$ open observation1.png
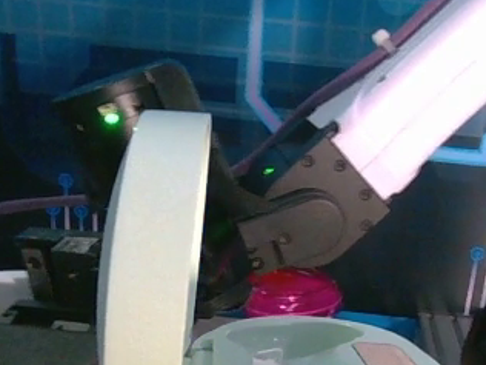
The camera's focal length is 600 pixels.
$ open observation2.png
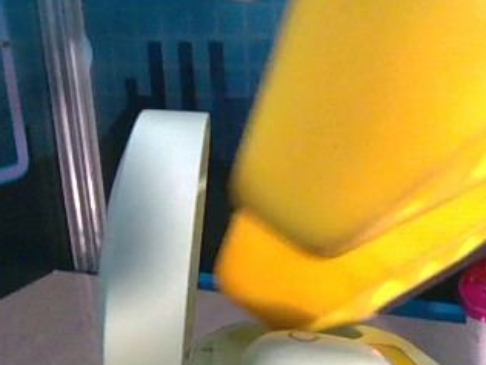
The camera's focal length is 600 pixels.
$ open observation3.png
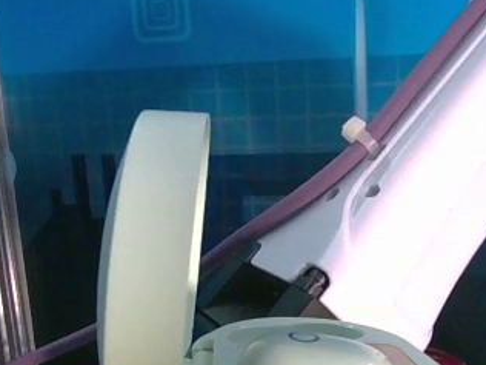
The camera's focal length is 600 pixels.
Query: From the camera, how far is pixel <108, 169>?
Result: Depth: 0.814 metres.
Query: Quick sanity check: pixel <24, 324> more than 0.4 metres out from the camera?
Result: Yes.
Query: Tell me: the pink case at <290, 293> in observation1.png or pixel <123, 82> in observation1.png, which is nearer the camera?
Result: Pixel <123, 82> in observation1.png, I think.
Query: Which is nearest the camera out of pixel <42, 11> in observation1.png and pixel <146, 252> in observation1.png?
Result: Should be pixel <146, 252> in observation1.png.
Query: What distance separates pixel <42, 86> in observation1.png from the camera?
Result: Approximately 0.756 metres.
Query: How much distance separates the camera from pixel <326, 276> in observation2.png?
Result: Close to 0.094 metres.
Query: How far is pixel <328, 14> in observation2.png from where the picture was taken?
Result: The camera is 0.065 metres from pixel <328, 14> in observation2.png.
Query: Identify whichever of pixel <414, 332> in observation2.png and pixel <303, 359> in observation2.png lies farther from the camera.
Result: Pixel <414, 332> in observation2.png is further.
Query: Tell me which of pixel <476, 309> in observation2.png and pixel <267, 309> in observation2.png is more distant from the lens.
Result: Farther: pixel <476, 309> in observation2.png
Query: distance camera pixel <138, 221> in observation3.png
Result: Looks like 0.073 metres.
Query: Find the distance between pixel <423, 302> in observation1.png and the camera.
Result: It's roughly 0.726 metres from the lens.
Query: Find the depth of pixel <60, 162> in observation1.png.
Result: 0.775 metres, roughly.
